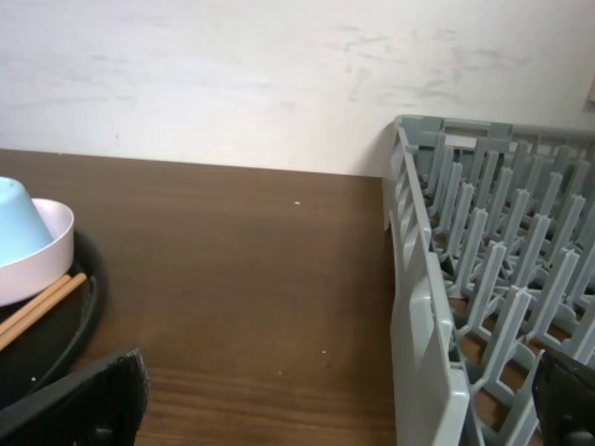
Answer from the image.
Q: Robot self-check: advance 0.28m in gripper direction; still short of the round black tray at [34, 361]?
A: No.
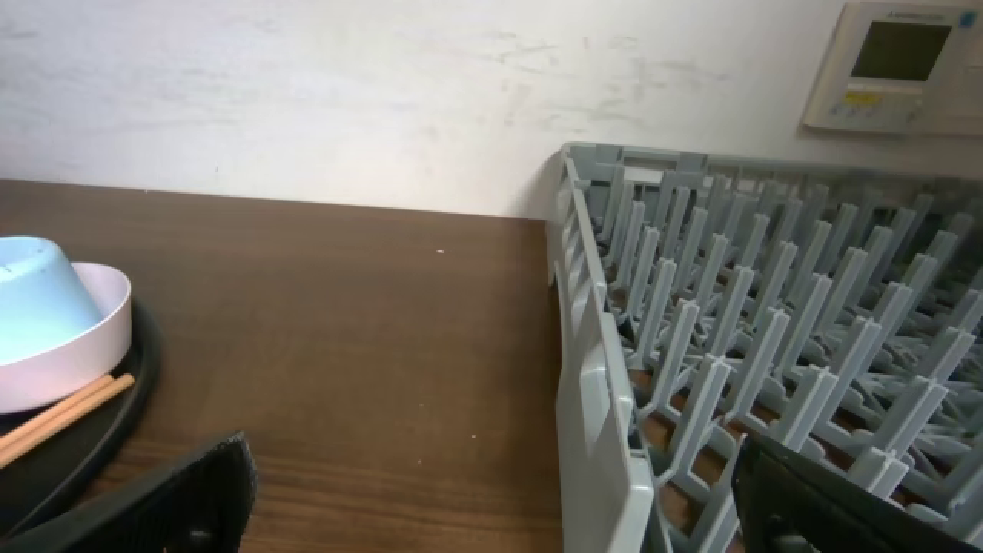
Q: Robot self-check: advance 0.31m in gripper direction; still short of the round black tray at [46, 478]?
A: No.
